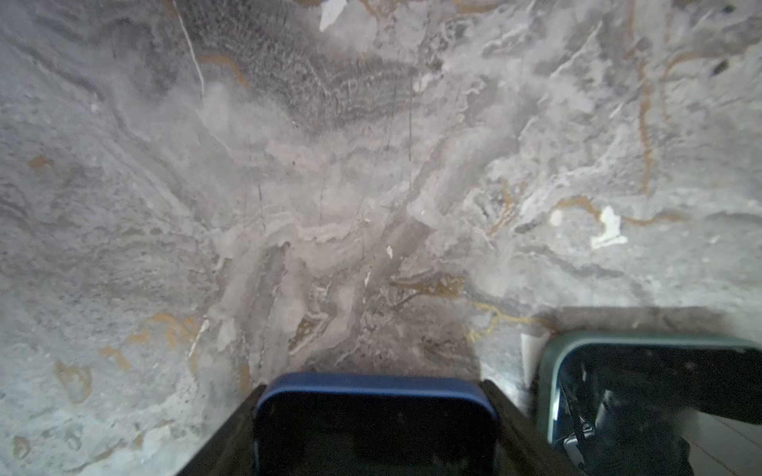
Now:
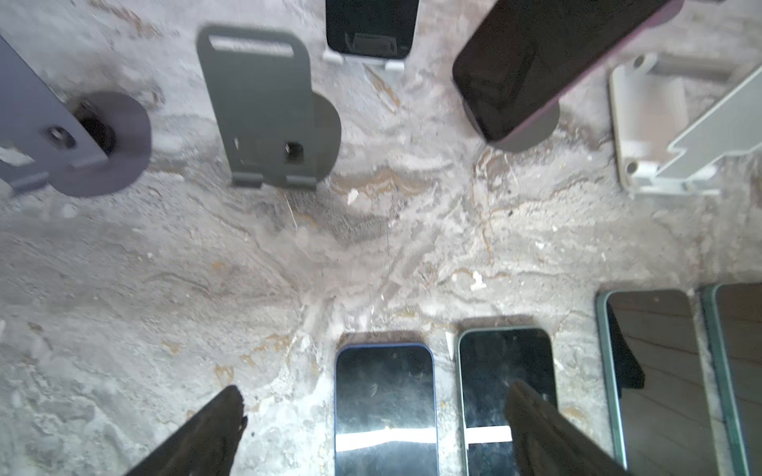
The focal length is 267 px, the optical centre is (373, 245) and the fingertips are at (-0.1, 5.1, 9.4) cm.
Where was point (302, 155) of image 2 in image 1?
out of view
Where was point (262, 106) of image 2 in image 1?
out of view
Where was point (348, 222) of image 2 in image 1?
[319, 75]
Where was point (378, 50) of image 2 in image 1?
out of view
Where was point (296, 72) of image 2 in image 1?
out of view
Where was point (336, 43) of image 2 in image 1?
out of view
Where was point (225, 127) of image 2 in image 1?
out of view
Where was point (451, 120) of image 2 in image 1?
out of view
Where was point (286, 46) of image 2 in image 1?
out of view
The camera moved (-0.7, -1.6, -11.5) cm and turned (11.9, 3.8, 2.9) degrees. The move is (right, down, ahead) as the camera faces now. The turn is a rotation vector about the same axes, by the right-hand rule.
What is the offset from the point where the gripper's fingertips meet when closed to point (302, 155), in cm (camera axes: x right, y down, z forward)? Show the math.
Match in image 1: out of view, so can't triangulate
Depth ≈ 18.0 cm
Right of the camera ≈ -4.8 cm
Down from the camera ≈ -5.7 cm
Offset = (right, down, depth) - fingertips = (-4.8, -5.7, 18.0) - (-0.1, 5.1, 9.4) = (-4.7, -10.8, 8.6) cm
Between the fingers? no
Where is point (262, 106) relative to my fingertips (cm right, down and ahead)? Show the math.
Match in image 1: out of view, so can't triangulate
Depth ≈ 15.4 cm
Right of the camera ≈ -6.4 cm
Down from the camera ≈ -7.5 cm
Offset = (right, down, depth) - fingertips = (-6.4, -7.5, 15.4) - (-0.1, 5.1, 9.4) = (-6.3, -12.6, 6.0) cm
Between the fingers? no
